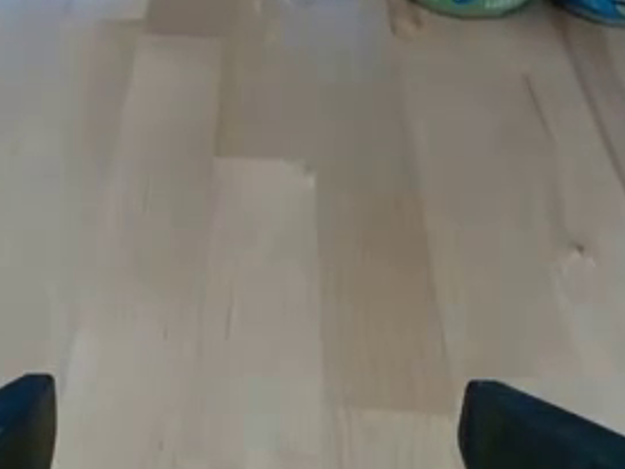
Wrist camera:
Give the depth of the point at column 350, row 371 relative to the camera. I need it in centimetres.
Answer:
27.9
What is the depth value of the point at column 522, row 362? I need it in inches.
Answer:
11.5
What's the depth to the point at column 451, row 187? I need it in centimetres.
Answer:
35.4
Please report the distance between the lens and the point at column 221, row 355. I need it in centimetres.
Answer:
27.4
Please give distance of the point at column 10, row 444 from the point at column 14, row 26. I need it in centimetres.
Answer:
36.5
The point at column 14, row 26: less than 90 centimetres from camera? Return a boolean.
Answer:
true
